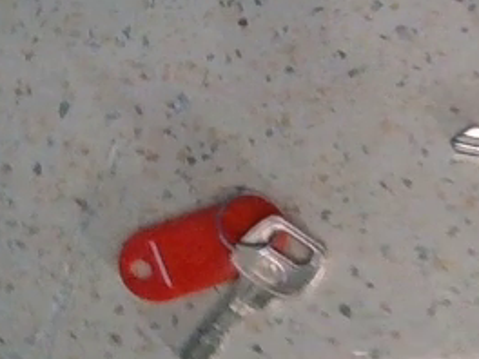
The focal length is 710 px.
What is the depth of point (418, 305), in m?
0.20
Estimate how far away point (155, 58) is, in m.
0.19
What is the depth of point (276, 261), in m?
0.20
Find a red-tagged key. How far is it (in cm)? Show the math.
Position in the image: (173, 260)
Edges: (189, 213), (214, 285)
Apparent span = √((214 − 189)² + (285 − 213)²) = 76 px
True span ≈ 2.1 cm
Distance = focal length × true span / apparent span = 710 × 2.1 / 76 = 19.6 cm
